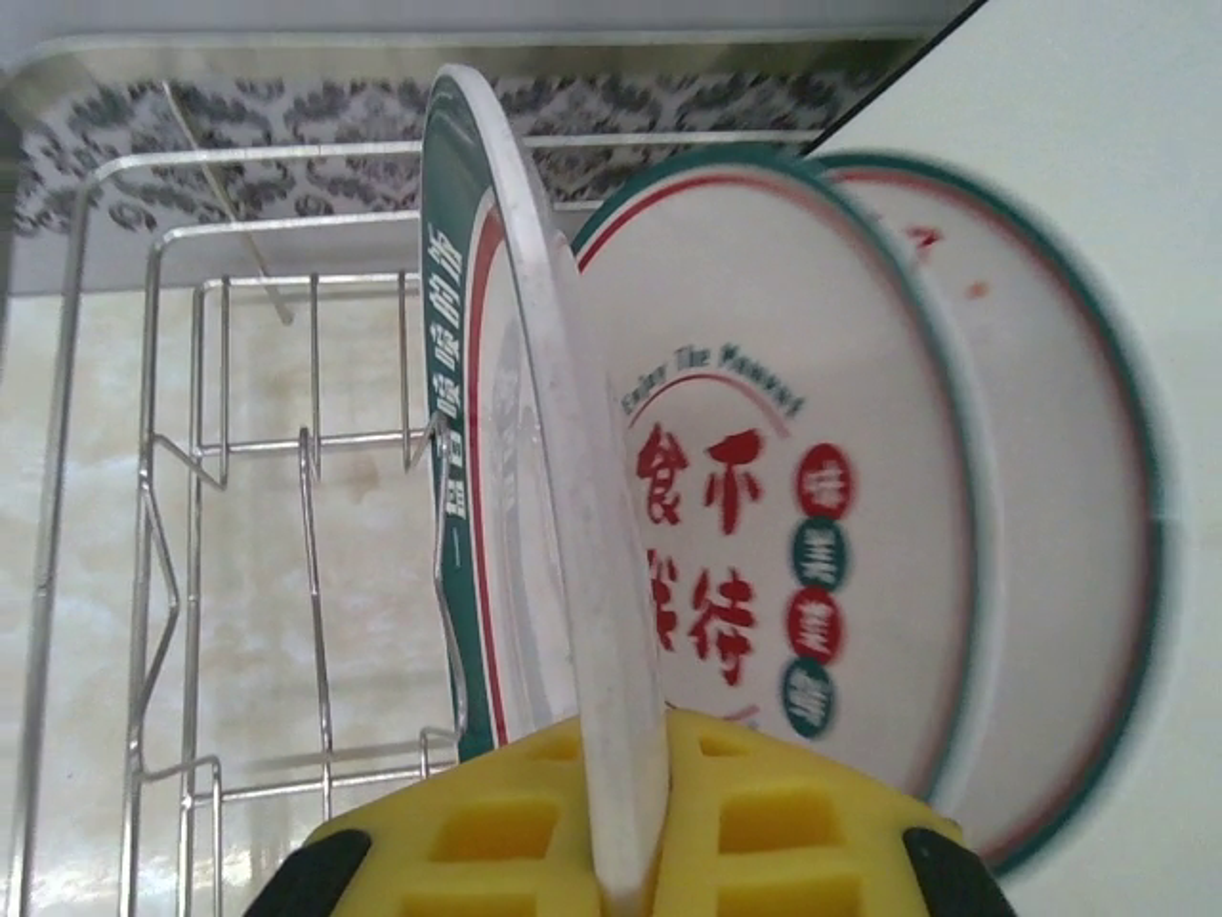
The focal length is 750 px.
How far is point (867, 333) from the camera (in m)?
0.14
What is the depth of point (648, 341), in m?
0.20
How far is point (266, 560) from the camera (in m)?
0.27
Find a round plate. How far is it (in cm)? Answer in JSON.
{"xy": [1075, 469], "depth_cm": 13.5}
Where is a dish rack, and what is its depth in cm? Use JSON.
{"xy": [201, 457], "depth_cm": 27.2}
